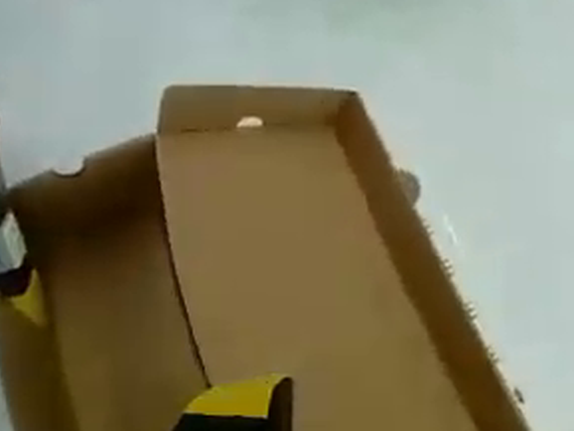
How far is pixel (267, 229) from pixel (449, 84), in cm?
29.8 cm.
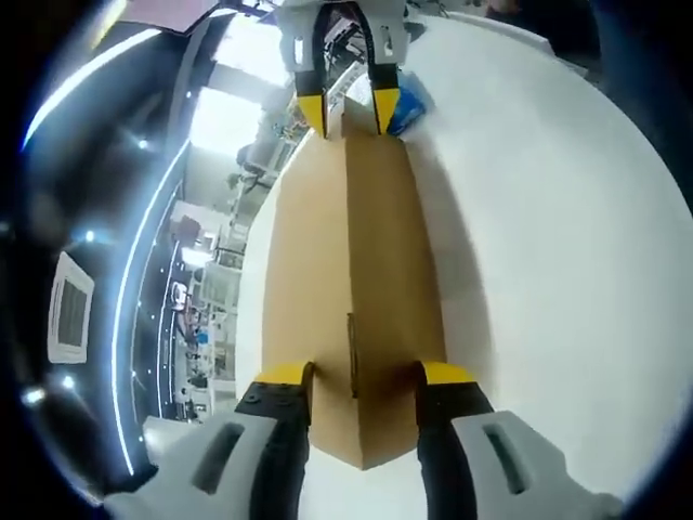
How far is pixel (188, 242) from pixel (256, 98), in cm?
330.5 cm.
